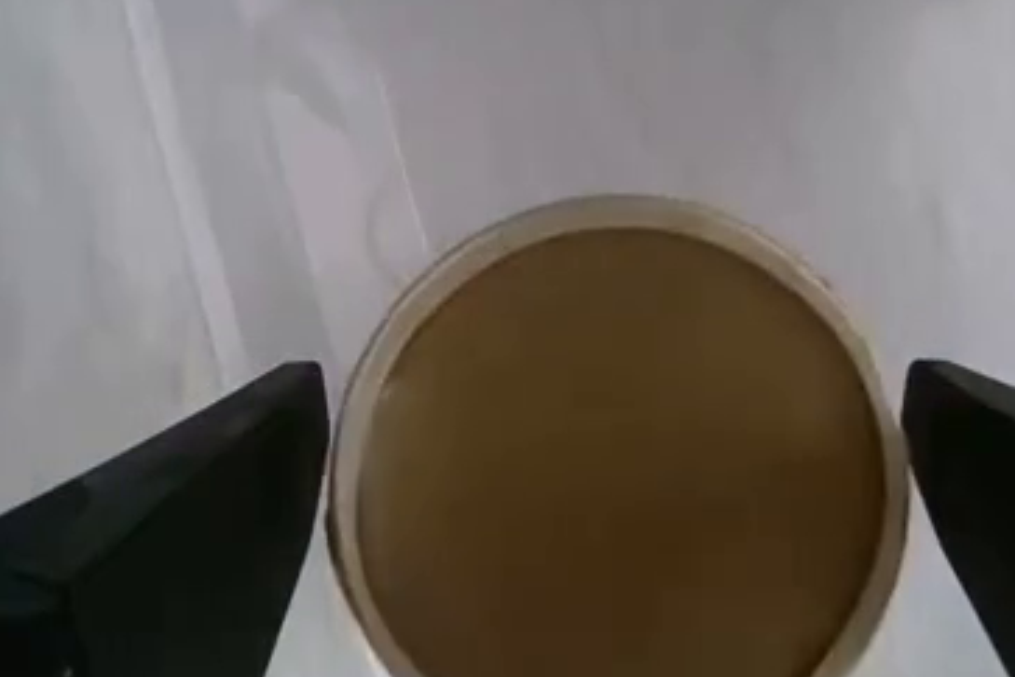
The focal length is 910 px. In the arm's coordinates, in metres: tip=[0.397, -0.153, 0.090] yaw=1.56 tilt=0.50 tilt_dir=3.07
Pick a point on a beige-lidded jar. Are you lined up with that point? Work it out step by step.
Beige-lidded jar: pixel (613, 471)
Spot straight below the gripper: (619, 399)
Error right in the picture ≈ -0.002 m
Error up in the picture ≈ -0.008 m
Picture right, in the arm's axes = (cos(yaw), sin(yaw)) = (cos(1.56), sin(1.56)) = (0.011, 1.000)
Picture up, in the arm's axes = (-sin(yaw), cos(yaw)) = (-1.000, 0.011)
Move = error right × picture right + error up × picture up = -0.002 × (0.011, 1.000) + (-0.008) × (-1.000, 0.011) = (0.008, -0.002) m
Target = tip + move = (0.397, -0.153) + (0.008, -0.002) = (0.405, -0.155) m
Length of the move = √(0.008² + (-0.002)²) = 0.008 m
Lined up (within 0.02 m)? 0.008 < 0.02, so yes
